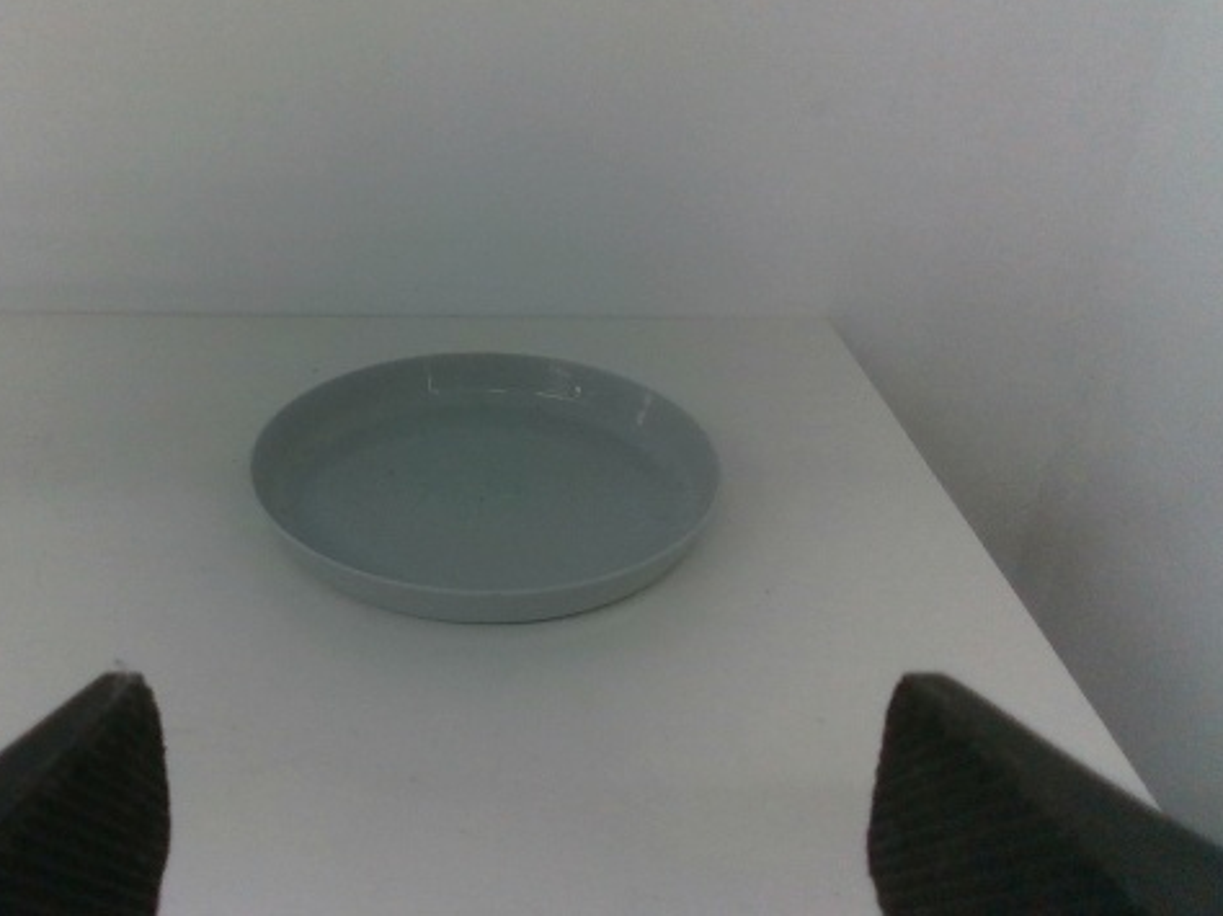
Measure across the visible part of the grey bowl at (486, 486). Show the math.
Real span ≈ 18.0 cm
Opposite edges: (256, 487), (715, 487)
Apparent span = 715 - 256 = 459 px
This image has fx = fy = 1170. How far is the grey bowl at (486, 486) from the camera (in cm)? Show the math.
Depth = focal length * real span / apparent span = 1170 * 18.0 / 459 = 45.9 cm
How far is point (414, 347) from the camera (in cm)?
61.4
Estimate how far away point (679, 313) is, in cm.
65.6
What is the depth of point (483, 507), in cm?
46.7
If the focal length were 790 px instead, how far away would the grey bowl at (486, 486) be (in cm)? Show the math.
Depth = focal length * real span / apparent span = 790 * 18.0 / 459 = 31.0 cm
